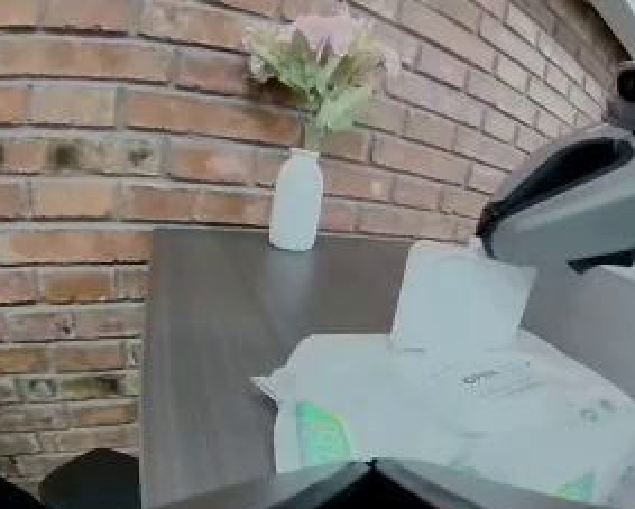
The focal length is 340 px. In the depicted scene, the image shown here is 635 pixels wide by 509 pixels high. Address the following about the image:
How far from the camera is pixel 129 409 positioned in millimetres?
523

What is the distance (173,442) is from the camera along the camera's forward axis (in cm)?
13.5

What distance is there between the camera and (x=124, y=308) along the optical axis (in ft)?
1.564

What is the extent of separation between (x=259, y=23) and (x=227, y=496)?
1.715ft

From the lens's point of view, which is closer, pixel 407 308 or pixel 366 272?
pixel 407 308

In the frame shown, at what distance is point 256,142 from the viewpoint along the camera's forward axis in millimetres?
482

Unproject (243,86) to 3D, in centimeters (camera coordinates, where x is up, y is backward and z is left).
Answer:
(23.2, -44.9, 10.5)

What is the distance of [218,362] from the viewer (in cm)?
19.8

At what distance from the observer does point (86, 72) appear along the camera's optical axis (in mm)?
368

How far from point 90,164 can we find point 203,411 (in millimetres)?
395

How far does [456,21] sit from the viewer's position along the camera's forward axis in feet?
1.732

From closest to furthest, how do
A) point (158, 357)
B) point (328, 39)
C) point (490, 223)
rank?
point (490, 223) → point (158, 357) → point (328, 39)

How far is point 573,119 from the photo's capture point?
73.8 centimetres

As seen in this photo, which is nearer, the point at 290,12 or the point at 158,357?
the point at 158,357

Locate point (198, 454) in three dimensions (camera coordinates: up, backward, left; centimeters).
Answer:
(-8.5, -13.1, 5.4)

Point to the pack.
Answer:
(503, 409)

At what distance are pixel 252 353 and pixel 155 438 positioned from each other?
3.31 inches

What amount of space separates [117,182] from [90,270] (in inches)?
5.01
